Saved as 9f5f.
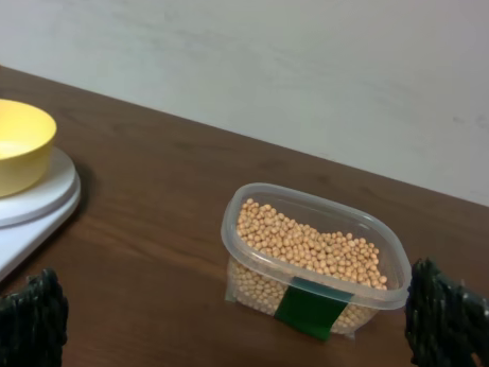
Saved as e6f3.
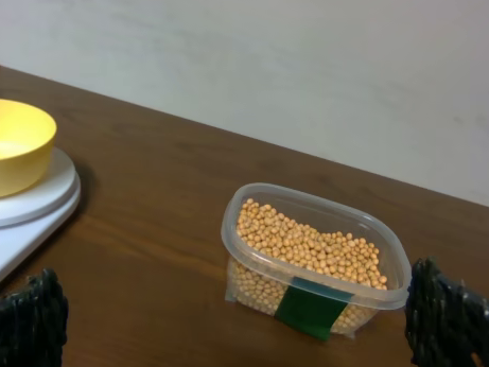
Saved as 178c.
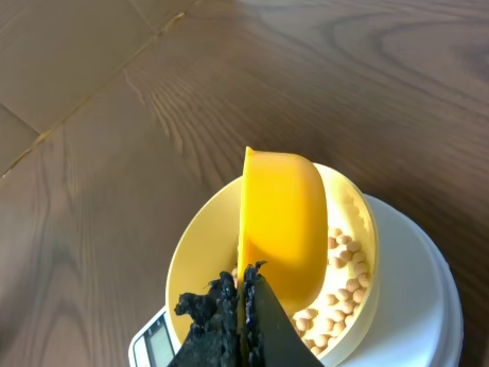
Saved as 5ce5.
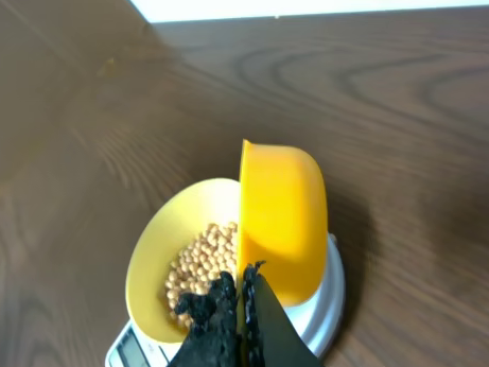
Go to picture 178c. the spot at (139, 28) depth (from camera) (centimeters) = 81.2
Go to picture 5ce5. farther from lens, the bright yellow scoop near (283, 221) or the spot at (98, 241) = spot at (98, 241)
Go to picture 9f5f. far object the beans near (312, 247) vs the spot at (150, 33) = spot at (150, 33)
